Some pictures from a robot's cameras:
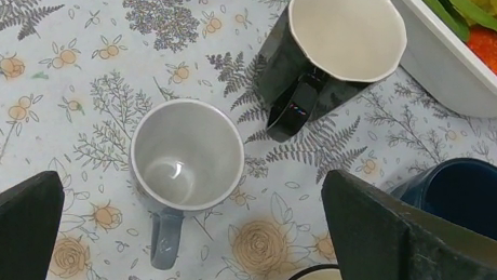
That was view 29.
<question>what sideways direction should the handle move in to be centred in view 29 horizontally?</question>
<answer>right</answer>
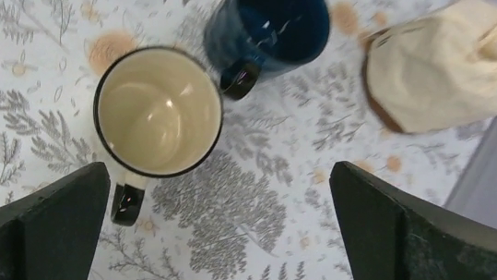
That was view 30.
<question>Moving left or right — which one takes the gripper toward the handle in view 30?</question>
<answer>left</answer>
